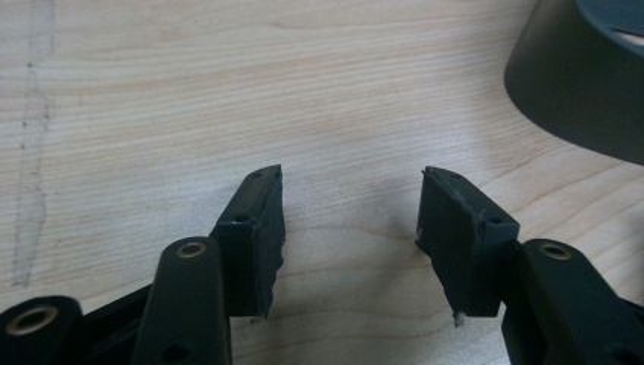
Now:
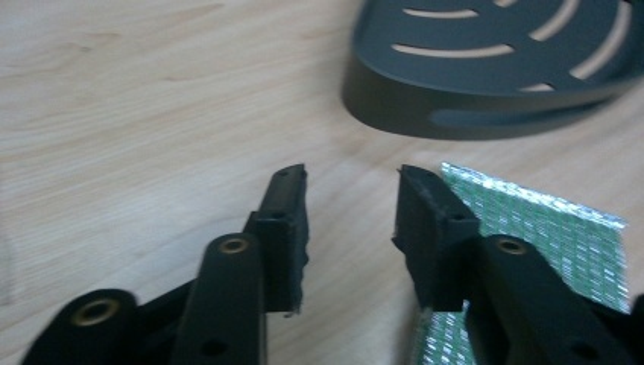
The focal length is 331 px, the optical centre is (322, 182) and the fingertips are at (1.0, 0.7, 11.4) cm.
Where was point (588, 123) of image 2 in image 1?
out of view
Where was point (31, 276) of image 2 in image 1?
[61, 251]
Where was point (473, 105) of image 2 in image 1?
out of view
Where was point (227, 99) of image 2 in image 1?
[347, 61]
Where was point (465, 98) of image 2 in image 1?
out of view
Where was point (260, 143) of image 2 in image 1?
[384, 124]
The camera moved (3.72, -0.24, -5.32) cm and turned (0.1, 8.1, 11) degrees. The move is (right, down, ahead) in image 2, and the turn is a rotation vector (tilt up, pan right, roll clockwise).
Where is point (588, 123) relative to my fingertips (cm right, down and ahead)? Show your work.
Same point in image 1: out of view, so can't triangulate
Depth ~ 20.7 cm
Right of the camera ~ 16.9 cm
Down from the camera ~ -3.7 cm
From the fingertips = (right, down, depth) - fingertips = (16.9, -3.7, 20.7) - (1.0, 0.7, 11.4) = (15.9, -4.4, 9.3) cm
Between the fingers? no
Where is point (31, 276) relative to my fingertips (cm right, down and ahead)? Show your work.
Same point in image 1: (61, 251)
Lens distortion: small
Corrected for the turn = (61, 251) rotated by (-0.1, -8.1, -11) degrees = (-3, 321)
Parallax in y = 321 - 276 = 45 px
Pixels from centre = 321 - 182 = 139 px
Depth = (focal length * move down - pixels from centre * move ahead) / parallax = (331 * (-0.24) - 139 * (-5.32)) / 45 = (-79.44 - (-739.48)) / 45 = 660.04 / 45 = 14.7 cm
Right of the camera ~ -13.1 cm
Down from the camera ~ 4.2 cm
From the fingertips = (right, down, depth) - fingertips = (-13.1, 4.2, 14.7) - (1.0, 0.7, 11.4) = (-14.1, 3.5, 3.3) cm
Between the fingers? no
